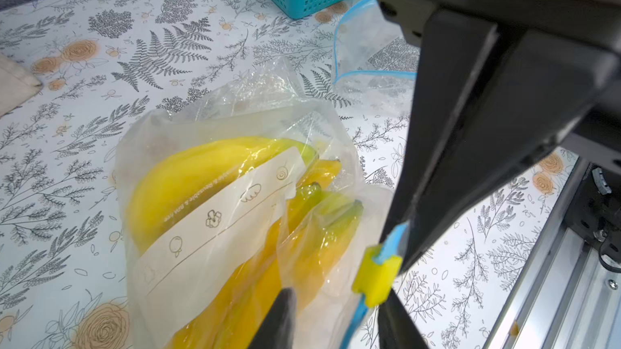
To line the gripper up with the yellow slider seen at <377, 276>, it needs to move 1.4 cm right.
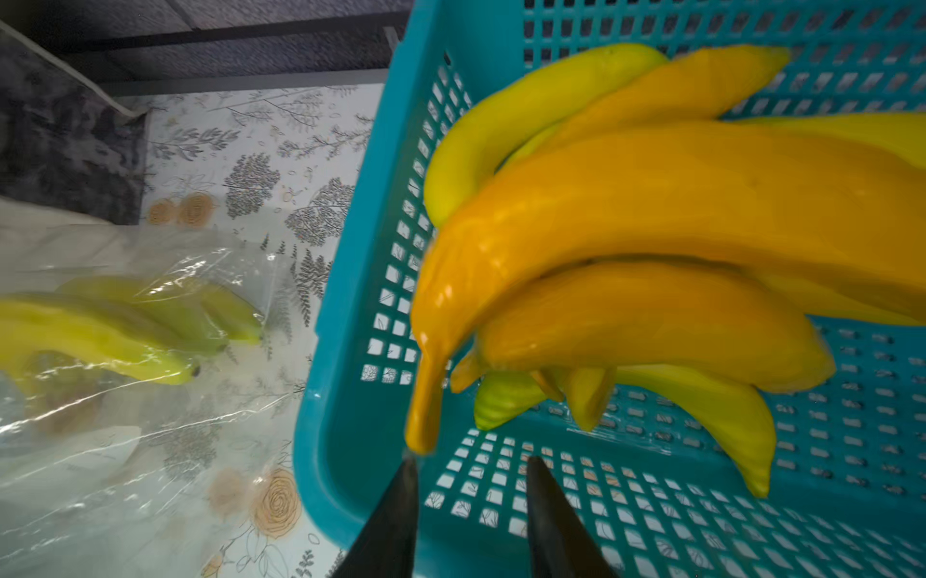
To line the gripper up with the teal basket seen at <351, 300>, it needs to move 4.7 cm left.
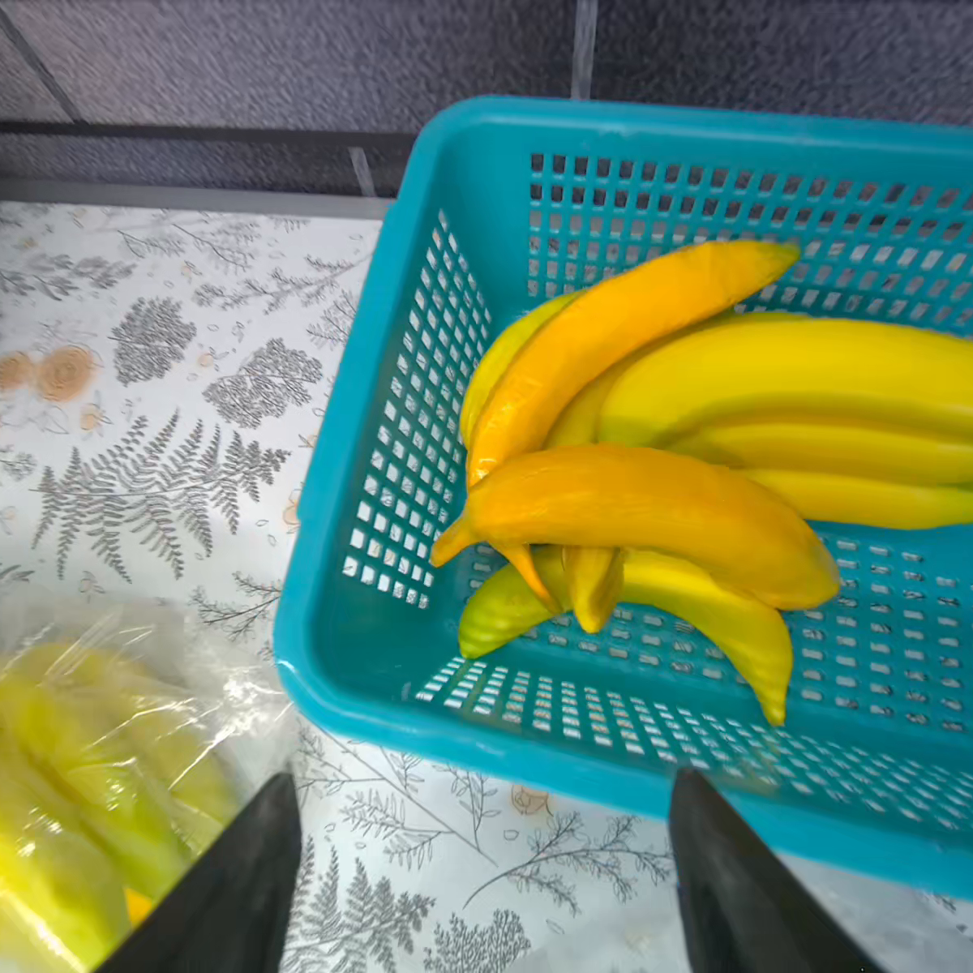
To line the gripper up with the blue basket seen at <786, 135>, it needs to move 13.1 cm right.
